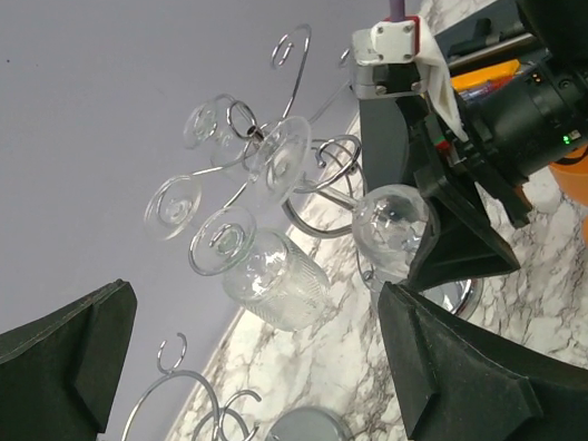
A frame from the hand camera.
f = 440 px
[request] which is deeper pixel (117, 295) or pixel (39, 325)
[reply] Pixel (117, 295)
[request] For this image, determine the depth of pixel (516, 287).
[reply] 51 centimeters
[request] From where this photo was taken, how far away is pixel (442, 271)?
[reply] 31 centimeters
